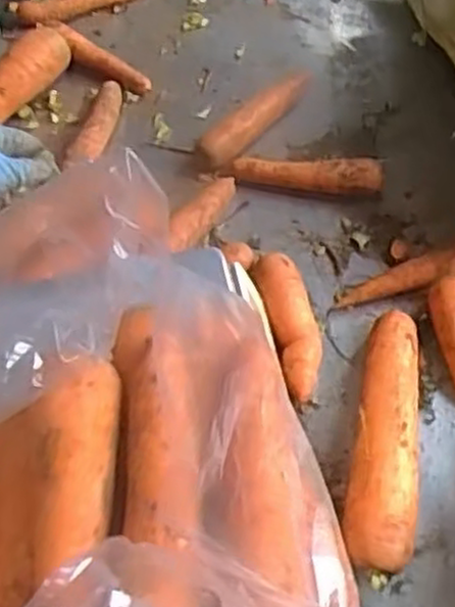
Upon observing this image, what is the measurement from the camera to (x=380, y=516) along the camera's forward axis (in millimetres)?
533

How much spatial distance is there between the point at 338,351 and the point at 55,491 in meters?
0.290

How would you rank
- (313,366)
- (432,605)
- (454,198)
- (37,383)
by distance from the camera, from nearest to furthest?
(37,383) → (432,605) → (313,366) → (454,198)

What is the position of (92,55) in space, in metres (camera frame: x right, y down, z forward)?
(-0.147, -0.268, 0.796)

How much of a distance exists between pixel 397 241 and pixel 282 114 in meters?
0.178

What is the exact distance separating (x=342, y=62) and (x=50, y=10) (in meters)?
0.338

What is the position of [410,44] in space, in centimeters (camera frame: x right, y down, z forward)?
(20.3, -28.6, 80.7)

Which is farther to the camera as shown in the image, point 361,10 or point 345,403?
point 361,10

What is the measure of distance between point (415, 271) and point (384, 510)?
0.685ft

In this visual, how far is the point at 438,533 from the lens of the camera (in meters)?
0.576

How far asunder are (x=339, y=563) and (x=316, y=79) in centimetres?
52.0

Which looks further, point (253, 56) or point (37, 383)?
point (253, 56)

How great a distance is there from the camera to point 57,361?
43.0cm

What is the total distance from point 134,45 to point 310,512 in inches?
22.29

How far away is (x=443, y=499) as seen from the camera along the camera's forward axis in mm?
582

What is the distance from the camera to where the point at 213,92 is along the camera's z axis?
2.590 ft

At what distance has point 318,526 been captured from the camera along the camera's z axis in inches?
17.53

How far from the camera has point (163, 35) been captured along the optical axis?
2.700ft

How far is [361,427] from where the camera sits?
1.882 ft

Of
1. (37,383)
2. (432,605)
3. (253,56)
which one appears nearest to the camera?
(37,383)

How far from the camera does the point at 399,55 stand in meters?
0.802

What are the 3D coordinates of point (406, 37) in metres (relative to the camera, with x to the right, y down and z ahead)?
(0.201, -0.298, 0.816)
